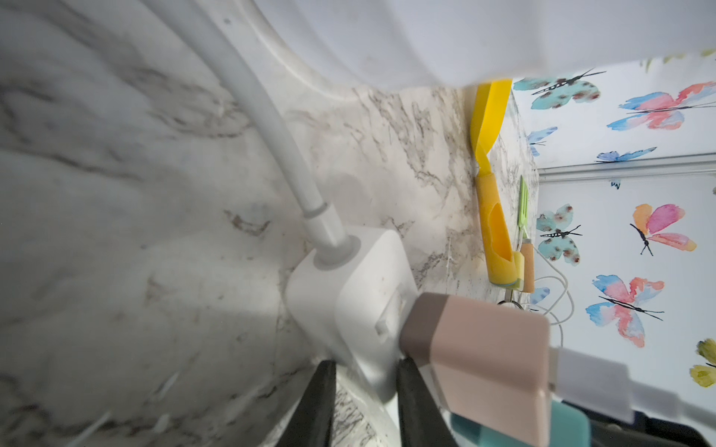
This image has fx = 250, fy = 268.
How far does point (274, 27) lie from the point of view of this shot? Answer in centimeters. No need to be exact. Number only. 7
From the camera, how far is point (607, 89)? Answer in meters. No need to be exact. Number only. 0.39
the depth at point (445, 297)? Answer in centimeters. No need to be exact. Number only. 10
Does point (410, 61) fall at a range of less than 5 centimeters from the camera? no
